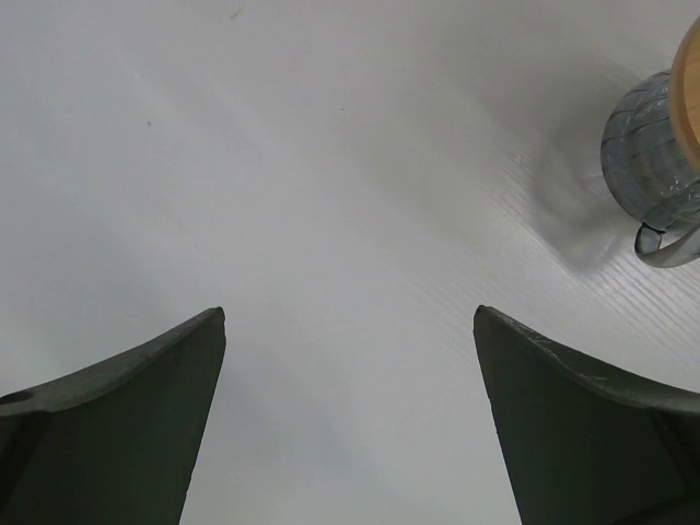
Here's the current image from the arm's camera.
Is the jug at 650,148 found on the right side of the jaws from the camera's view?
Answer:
Yes.
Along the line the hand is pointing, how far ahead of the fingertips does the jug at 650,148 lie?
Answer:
12.0 cm.
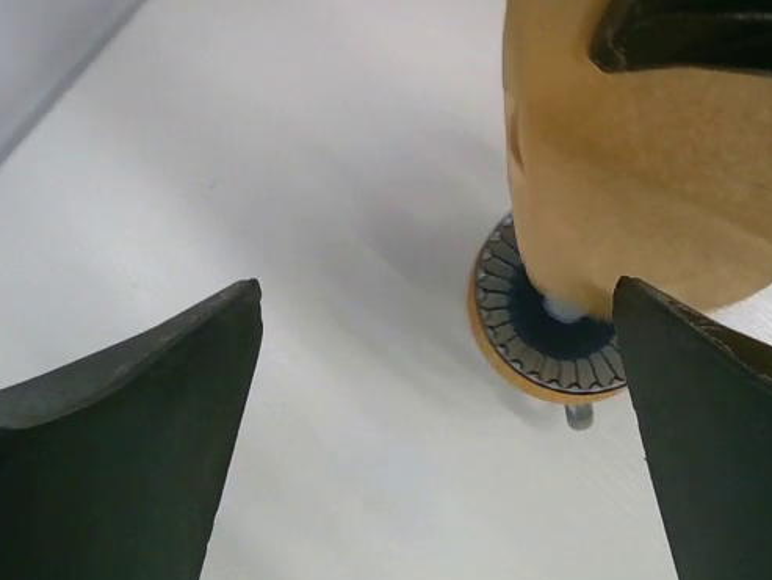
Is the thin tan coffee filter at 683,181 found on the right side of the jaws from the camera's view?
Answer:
Yes.
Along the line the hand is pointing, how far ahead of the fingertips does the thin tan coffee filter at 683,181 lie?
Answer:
5.3 cm.
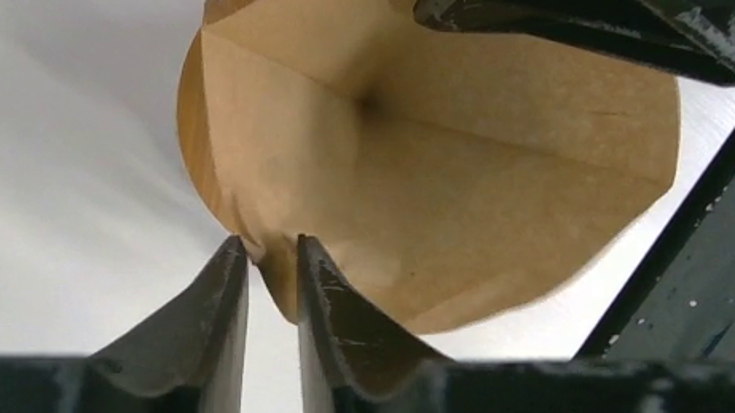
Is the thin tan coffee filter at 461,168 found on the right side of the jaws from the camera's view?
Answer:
Yes.
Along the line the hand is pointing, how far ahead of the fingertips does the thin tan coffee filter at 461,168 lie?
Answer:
2.8 cm.
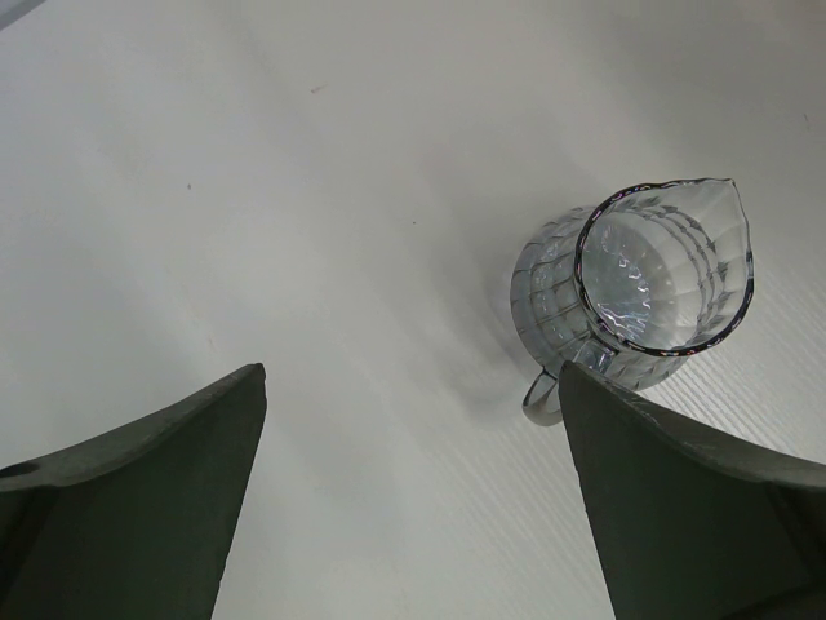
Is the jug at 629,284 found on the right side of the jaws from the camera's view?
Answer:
Yes.
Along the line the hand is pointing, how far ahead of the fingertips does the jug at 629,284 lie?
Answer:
12.6 cm.
